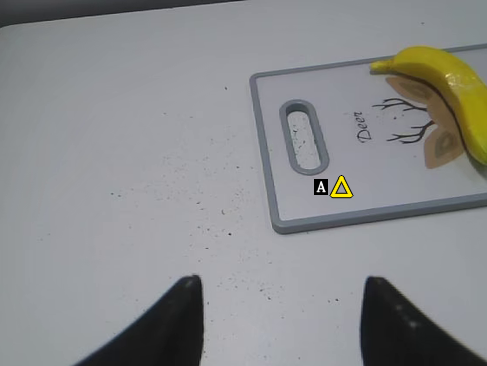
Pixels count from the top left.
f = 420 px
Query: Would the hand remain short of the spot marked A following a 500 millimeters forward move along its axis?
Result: No.
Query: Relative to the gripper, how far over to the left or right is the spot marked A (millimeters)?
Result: From here, 61 millimeters to the right.
